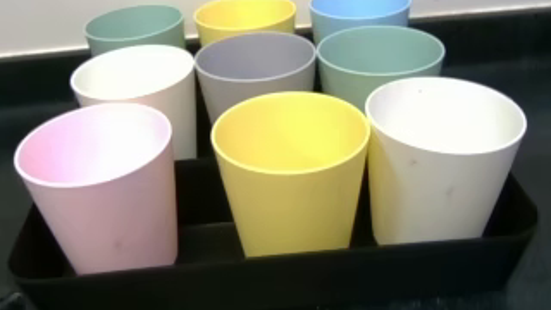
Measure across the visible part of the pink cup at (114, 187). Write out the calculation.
True size ≈ 7.4 cm
Endpoints: (26, 187), (174, 187)
Size in pixels = 174 − 26 = 148 px
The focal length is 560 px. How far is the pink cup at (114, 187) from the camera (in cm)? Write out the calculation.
Depth = focal length × true size / size in pixels = 560 × 7.4 / 148 = 28.0 cm
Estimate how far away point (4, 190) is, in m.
0.43
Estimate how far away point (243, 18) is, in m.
0.49
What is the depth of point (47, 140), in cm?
30.7
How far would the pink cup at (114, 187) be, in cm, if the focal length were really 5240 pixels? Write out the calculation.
Depth = focal length × true size / size in pixels = 5240 × 7.4 / 148 = 262.0 cm
